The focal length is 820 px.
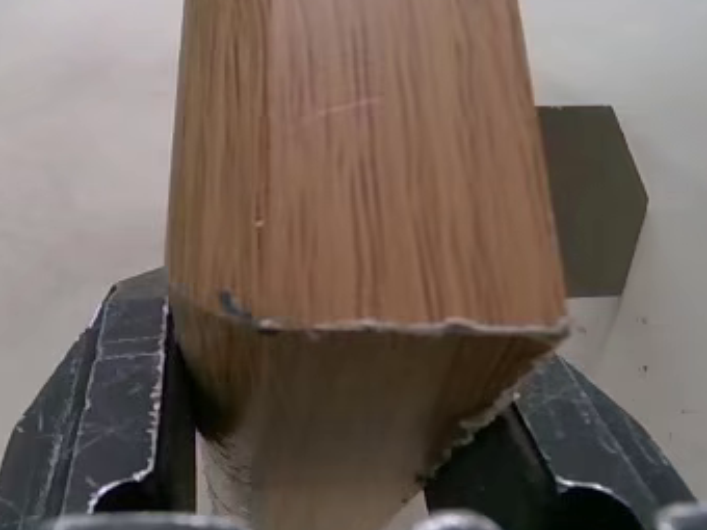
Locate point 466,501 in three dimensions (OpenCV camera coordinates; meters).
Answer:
(0.011, 0.022, 0.079)

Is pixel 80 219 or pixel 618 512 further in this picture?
pixel 80 219

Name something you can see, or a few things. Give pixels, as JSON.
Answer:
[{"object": "dark fold-out stand", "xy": [597, 196]}]

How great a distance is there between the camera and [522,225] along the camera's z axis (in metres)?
0.062

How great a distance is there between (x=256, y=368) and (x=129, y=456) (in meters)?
0.012

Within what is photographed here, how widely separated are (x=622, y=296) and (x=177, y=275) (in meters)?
0.159

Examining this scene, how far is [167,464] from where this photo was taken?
0.206 ft

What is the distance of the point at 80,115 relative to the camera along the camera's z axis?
0.286 metres

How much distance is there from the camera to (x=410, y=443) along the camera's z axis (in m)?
0.073

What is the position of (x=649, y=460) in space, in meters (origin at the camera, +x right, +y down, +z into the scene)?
(0.024, 0.016, 0.070)

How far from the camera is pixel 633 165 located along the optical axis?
0.730 feet

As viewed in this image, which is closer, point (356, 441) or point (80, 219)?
point (356, 441)

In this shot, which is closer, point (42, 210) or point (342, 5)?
point (342, 5)

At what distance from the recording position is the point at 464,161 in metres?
0.063

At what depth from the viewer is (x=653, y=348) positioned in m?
0.199

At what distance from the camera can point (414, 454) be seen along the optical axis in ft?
0.248

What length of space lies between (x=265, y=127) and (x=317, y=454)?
3.0cm
